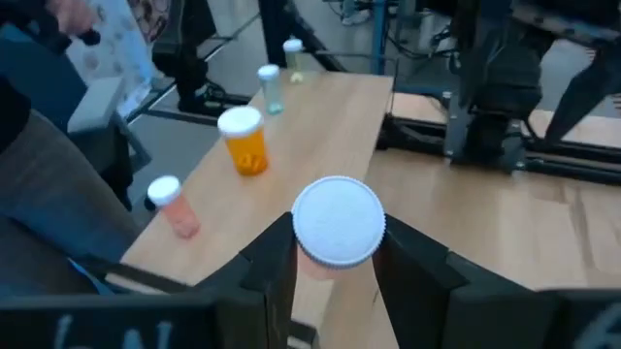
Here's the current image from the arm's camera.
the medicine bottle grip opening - 2.5 centimetres
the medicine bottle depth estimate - 8.6 centimetres
